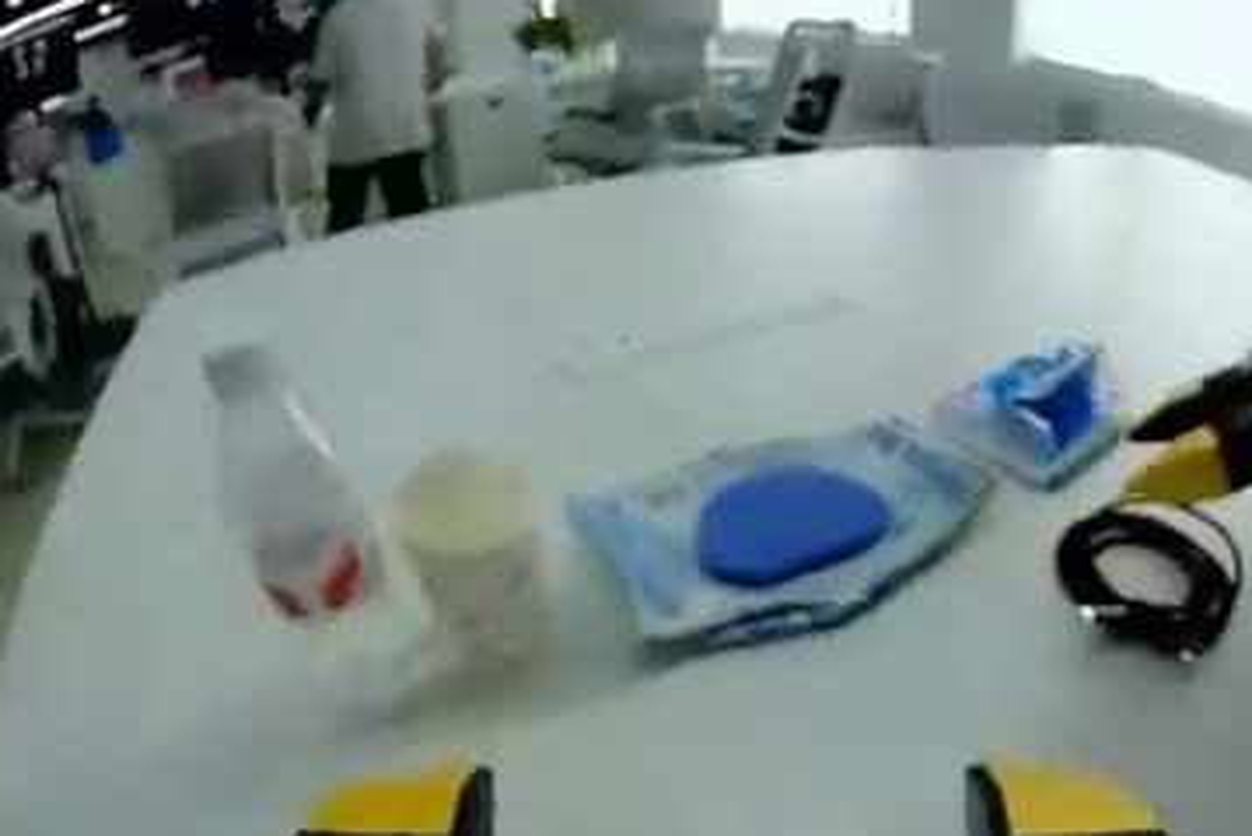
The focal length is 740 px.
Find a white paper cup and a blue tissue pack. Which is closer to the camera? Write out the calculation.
White paper cup: pixel (463, 519), depth ~ 28.3 cm
Blue tissue pack: pixel (774, 536), depth ~ 37.8 cm
Compare the depths: 28.3 < 37.8
Closer to the camera: white paper cup
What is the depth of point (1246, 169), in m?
1.779
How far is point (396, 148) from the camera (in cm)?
232.0
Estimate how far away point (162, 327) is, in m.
0.696
